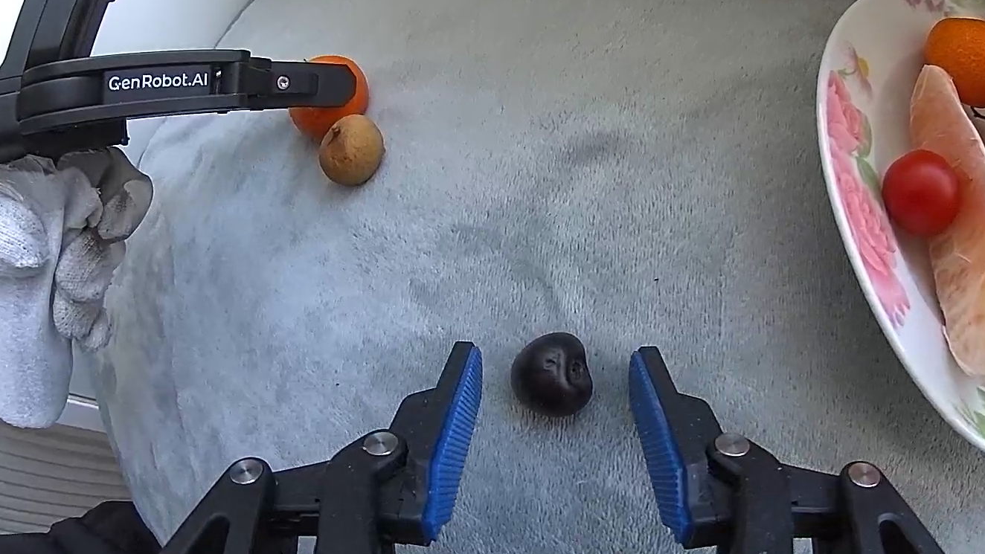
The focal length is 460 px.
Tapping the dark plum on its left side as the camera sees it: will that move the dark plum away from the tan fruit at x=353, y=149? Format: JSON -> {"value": "yes"}
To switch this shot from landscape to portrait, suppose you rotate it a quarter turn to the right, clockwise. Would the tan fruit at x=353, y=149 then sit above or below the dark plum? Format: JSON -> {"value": "above"}
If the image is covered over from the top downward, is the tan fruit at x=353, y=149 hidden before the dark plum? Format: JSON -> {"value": "yes"}
